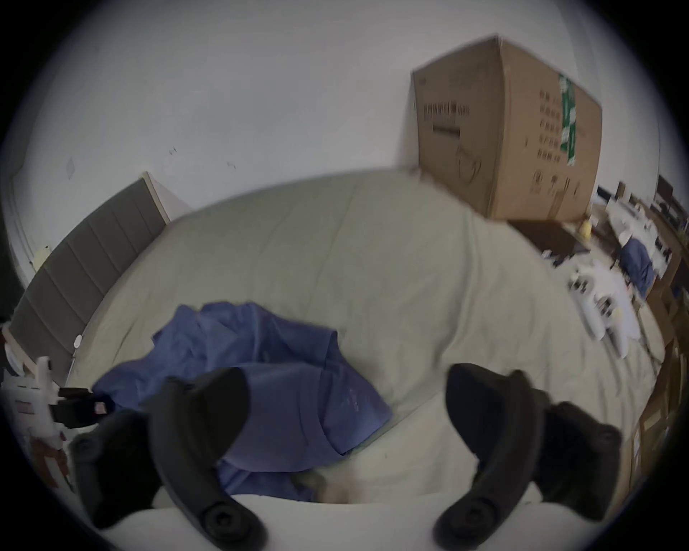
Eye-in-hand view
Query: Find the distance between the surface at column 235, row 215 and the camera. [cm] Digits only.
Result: 67.2
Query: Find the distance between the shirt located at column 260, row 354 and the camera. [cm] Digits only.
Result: 23.3
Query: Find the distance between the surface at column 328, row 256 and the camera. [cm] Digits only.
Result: 39.1
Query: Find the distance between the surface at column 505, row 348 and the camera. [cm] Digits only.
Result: 19.9
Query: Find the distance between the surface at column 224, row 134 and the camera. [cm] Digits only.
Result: 71.7
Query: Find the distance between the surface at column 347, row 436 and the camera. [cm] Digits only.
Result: 15.2
